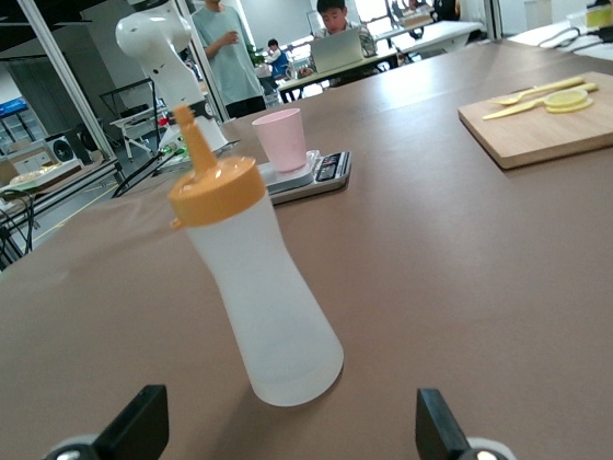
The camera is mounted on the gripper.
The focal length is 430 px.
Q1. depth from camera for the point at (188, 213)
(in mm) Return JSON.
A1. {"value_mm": 229}

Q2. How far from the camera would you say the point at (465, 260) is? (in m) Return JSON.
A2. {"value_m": 0.365}

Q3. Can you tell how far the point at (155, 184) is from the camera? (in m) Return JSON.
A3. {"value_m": 1.115}

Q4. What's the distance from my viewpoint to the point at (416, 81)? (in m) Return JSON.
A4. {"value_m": 1.308}

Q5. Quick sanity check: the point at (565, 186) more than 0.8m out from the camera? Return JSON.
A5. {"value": false}

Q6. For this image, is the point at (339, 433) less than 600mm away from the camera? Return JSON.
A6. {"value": true}

